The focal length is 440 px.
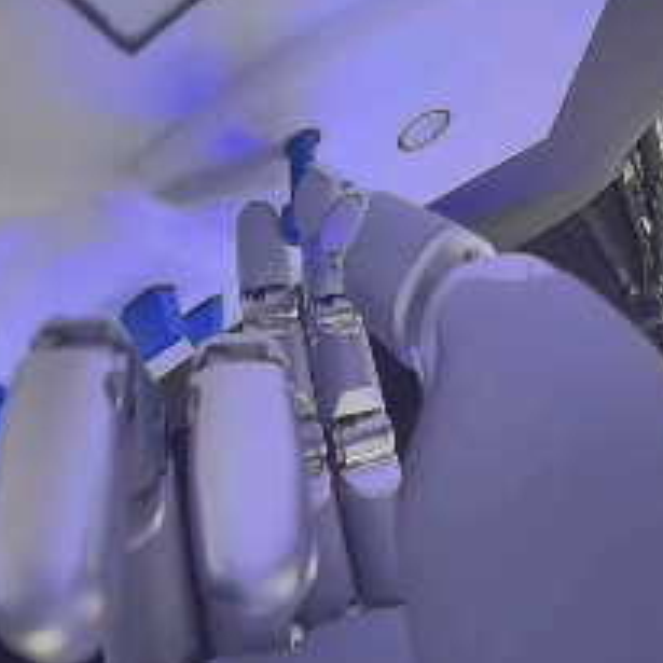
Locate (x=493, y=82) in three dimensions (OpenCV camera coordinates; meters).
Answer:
(0.063, -0.083, 0.159)

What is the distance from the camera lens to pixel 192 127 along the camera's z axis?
112 millimetres

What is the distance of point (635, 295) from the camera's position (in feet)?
1.955

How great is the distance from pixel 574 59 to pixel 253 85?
0.154 metres

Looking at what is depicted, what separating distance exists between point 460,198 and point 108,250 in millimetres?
224

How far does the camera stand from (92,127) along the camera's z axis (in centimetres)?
9.6

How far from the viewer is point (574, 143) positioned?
11.49 inches

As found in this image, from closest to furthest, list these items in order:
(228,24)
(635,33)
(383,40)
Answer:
(228,24), (383,40), (635,33)

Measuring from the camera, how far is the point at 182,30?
0.084 meters

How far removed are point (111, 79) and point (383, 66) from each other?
76 millimetres

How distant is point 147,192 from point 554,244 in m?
0.661

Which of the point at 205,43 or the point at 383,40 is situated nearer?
the point at 205,43

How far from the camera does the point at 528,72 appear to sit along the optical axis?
0.533 feet

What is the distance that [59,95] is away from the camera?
0.083 metres

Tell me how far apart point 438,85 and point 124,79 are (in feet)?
0.343

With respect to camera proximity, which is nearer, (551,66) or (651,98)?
(551,66)

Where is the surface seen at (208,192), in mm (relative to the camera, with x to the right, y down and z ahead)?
(-41, -36, 141)

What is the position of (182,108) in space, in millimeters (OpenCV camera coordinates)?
(-39, -45, 105)

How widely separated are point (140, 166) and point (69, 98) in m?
0.031

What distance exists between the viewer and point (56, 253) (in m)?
0.127

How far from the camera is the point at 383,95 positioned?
137mm

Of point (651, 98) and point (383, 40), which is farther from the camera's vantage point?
point (651, 98)

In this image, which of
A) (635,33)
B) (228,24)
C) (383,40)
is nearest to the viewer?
(228,24)
